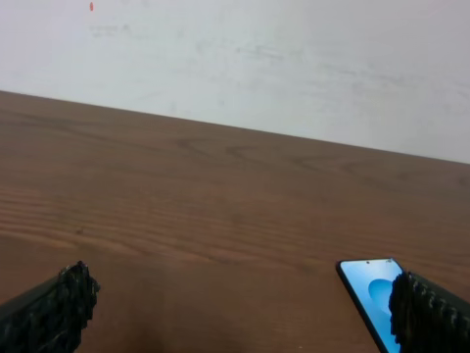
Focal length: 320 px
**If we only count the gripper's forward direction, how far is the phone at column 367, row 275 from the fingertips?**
0.187 meters

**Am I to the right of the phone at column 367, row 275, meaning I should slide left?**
no

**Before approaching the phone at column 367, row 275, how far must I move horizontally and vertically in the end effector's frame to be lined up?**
0.134 meters right, 0.170 meters down

